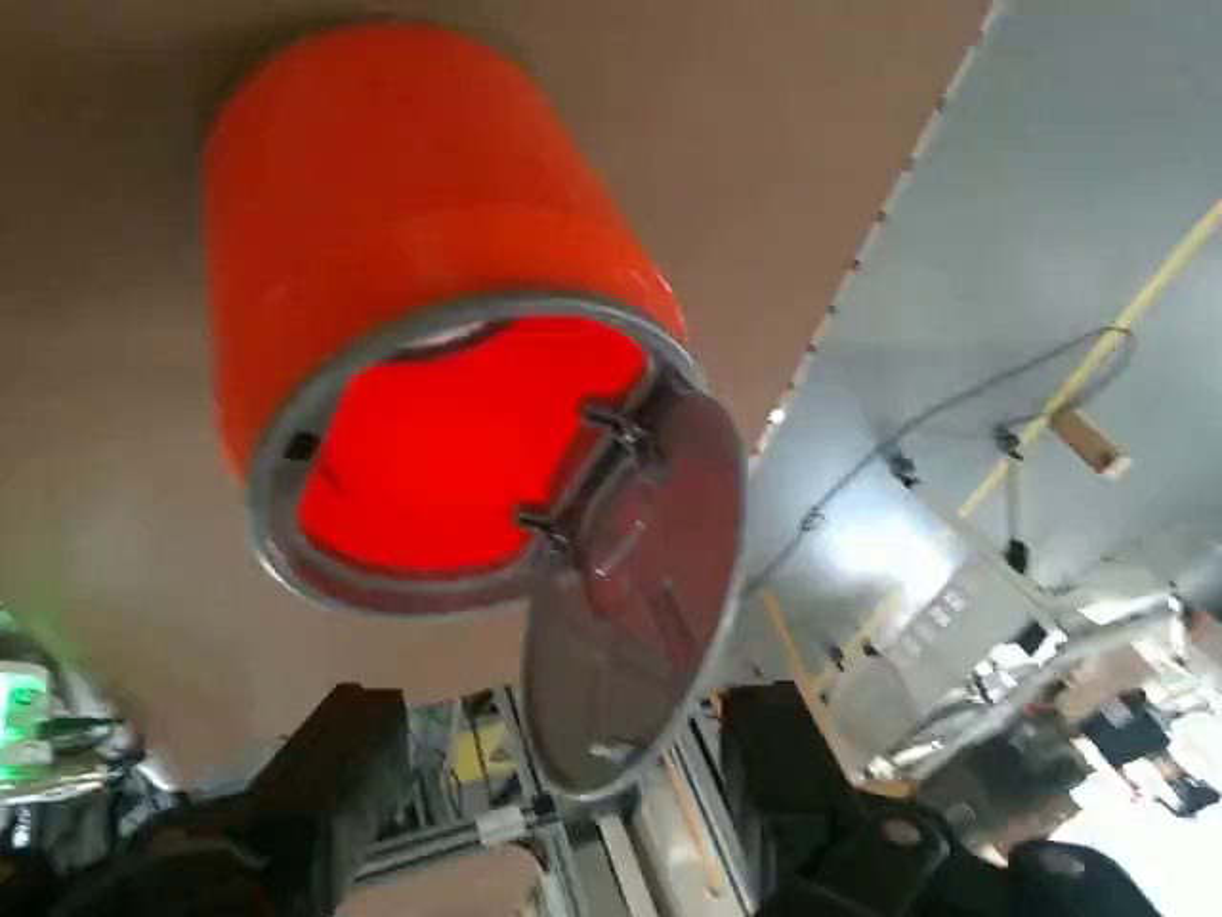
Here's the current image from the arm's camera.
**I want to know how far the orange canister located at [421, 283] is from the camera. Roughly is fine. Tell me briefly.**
Somewhere near 21 centimetres.

